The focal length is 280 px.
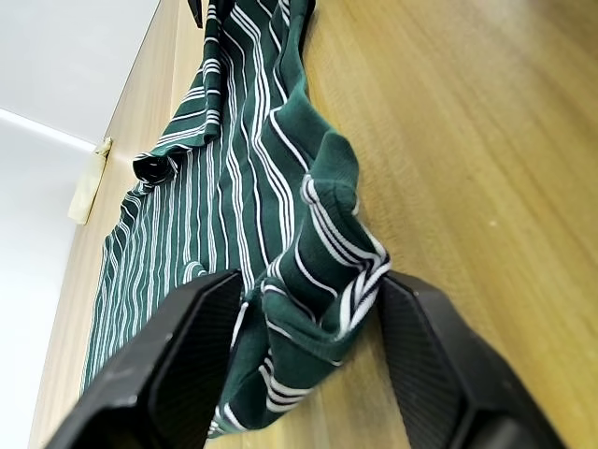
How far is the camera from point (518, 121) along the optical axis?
8.5 cm

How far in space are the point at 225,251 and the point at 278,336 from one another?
0.299 feet

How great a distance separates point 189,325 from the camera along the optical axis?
0.206ft

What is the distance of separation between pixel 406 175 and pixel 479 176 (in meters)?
0.02

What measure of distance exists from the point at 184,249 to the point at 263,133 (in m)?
0.12

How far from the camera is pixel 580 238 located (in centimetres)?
7.1

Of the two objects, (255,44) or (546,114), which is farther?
(255,44)

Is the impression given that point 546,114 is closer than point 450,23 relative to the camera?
Yes

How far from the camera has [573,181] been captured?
0.07 meters

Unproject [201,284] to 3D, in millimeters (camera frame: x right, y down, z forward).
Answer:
(-27, 11, 76)

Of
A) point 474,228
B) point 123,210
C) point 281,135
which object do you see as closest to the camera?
point 474,228

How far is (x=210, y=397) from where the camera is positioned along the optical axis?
0.07 metres

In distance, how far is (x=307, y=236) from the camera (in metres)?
0.09

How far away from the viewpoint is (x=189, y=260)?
0.693 feet

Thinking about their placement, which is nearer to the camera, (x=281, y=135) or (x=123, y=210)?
(x=281, y=135)

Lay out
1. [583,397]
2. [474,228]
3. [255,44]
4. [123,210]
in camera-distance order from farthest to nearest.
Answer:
1. [123,210]
2. [255,44]
3. [474,228]
4. [583,397]

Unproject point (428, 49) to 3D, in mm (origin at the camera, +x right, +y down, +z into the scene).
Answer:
(50, -77, 112)

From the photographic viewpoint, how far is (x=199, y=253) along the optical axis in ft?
0.66

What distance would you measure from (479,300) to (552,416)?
31mm

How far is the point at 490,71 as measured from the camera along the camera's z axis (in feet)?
0.31

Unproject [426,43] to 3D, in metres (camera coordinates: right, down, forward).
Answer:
(0.050, -0.080, 0.113)

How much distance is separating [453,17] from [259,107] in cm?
11.4

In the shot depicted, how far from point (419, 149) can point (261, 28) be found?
0.574ft
